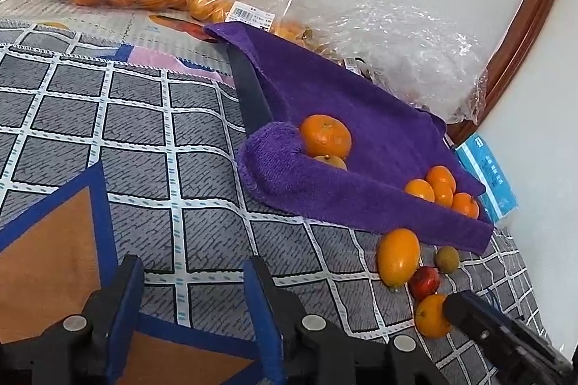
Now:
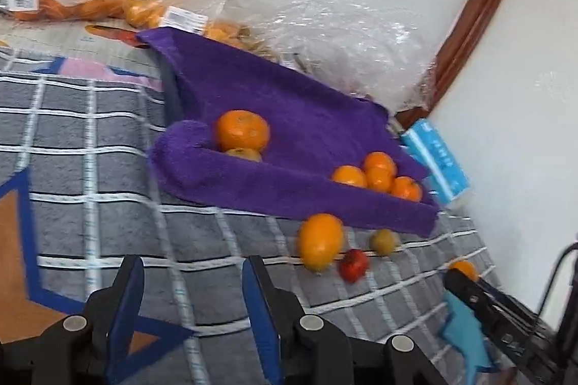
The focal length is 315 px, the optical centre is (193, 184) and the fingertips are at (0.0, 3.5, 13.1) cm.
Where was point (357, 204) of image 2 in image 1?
[427, 220]
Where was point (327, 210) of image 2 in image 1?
[404, 224]
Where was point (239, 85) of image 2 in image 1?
[307, 87]
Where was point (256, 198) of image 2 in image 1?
[344, 209]
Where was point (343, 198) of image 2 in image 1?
[419, 212]
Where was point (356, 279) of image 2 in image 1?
[425, 297]
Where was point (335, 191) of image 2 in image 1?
[413, 204]
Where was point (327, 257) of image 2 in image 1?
[405, 273]
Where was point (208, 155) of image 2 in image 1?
[301, 160]
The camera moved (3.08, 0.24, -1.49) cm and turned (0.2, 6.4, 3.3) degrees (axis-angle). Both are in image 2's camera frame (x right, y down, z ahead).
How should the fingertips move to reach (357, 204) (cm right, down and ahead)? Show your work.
In image 1: (427, 220)
Lens distortion: too large to triangulate
Estimated depth: about 23.1 cm
Right of the camera: about 13.3 cm
Down from the camera: about 1.7 cm
Offset = (right, down, depth) - fingertips = (13.3, 1.7, 23.1) - (0.0, 3.5, 13.1) = (13.3, -1.8, 10.0) cm
Would closing now pinch that exact spot? no
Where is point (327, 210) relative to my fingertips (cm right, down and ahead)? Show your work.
In image 1: (404, 224)
Lens distortion: too large to triangulate
Estimated depth: about 22.4 cm
Right of the camera: about 10.2 cm
Down from the camera: about 2.0 cm
Offset = (right, down, depth) - fingertips = (10.2, 2.0, 22.4) - (0.0, 3.5, 13.1) = (10.2, -1.5, 9.3) cm
Would closing now pinch that exact spot? no
